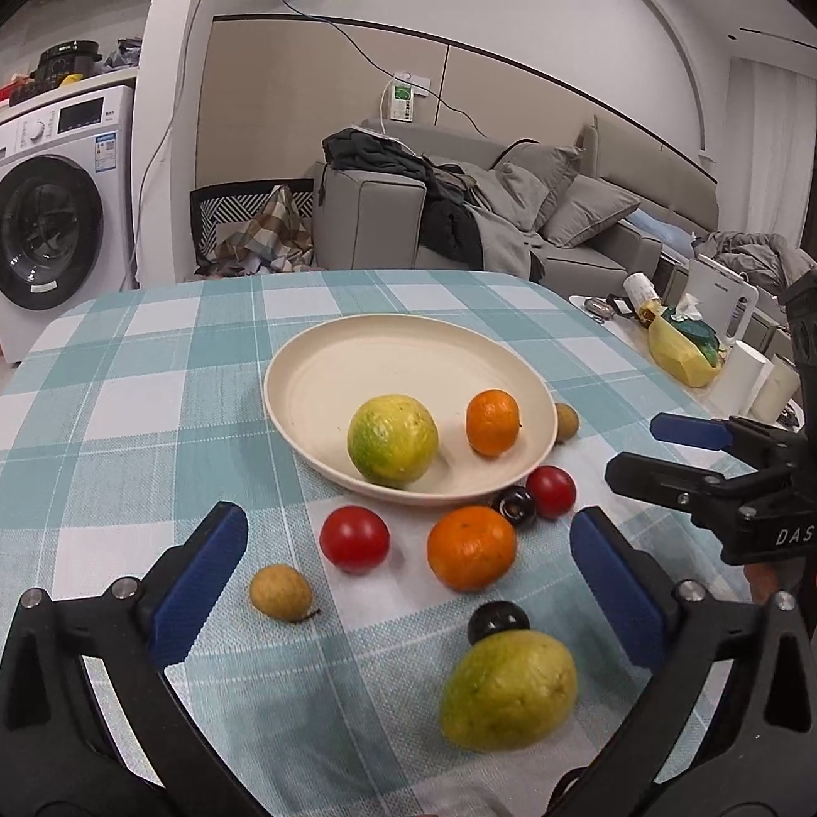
**Towing the large green-yellow fruit at x=508, y=690 and the yellow-green citrus at x=391, y=440 away from the lens together, is the yellow-green citrus at x=391, y=440 the trailing one?
[A] yes
[B] no**
B

**Were both items moved onto the same ray from the camera without changing their distances, which would be the occluded one, the orange at x=492, y=423 or the large green-yellow fruit at x=508, y=690?
[A] the orange
[B] the large green-yellow fruit**
A

